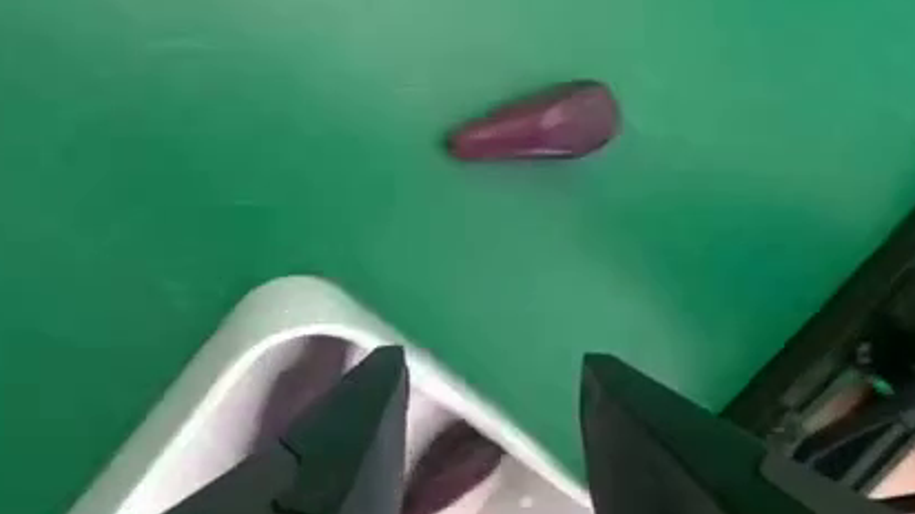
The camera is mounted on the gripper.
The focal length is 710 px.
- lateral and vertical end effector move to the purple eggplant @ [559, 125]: 3.0 cm to the right; 1.3 cm up
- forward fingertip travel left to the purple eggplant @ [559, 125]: 13.8 cm
